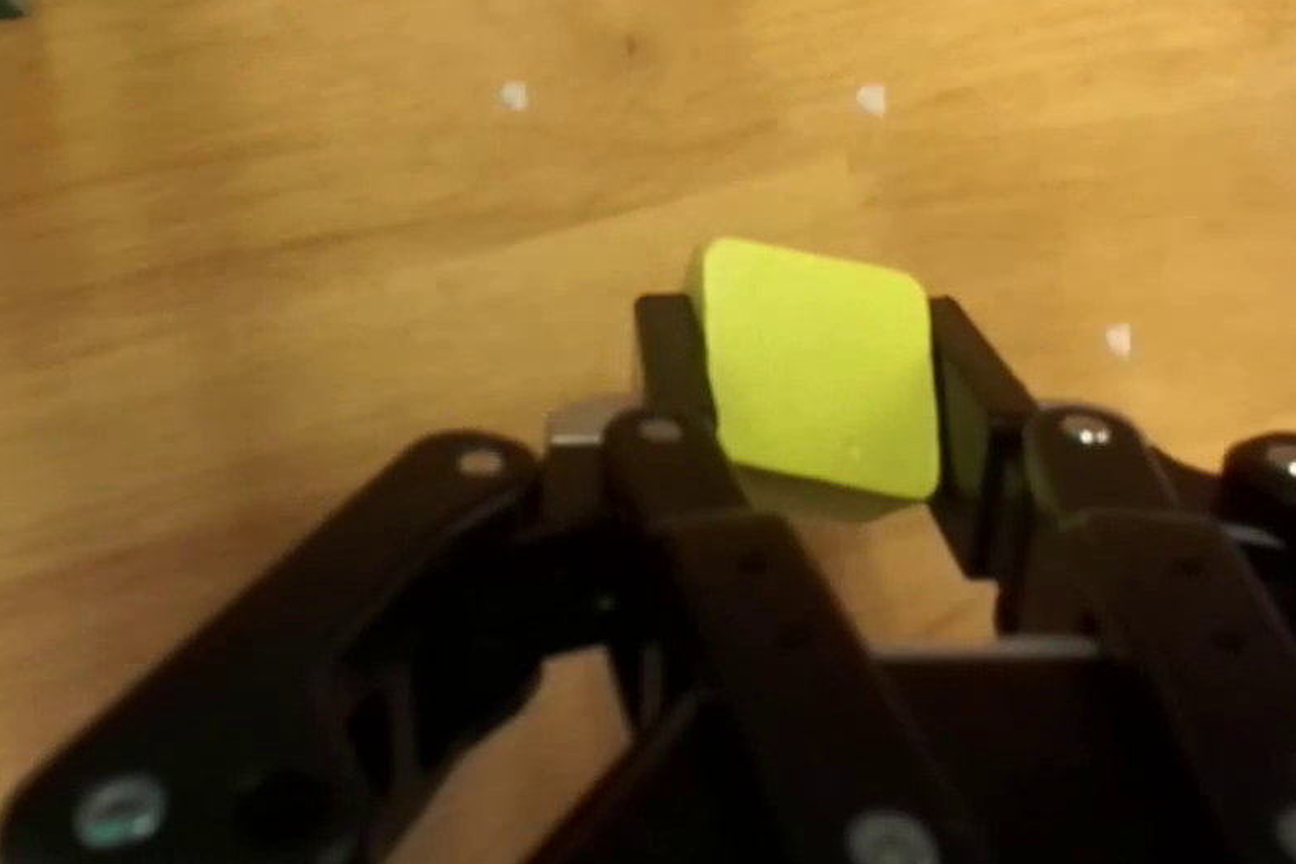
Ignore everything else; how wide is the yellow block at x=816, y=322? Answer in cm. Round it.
3 centimetres

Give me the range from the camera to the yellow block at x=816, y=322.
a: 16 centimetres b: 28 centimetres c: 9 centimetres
a

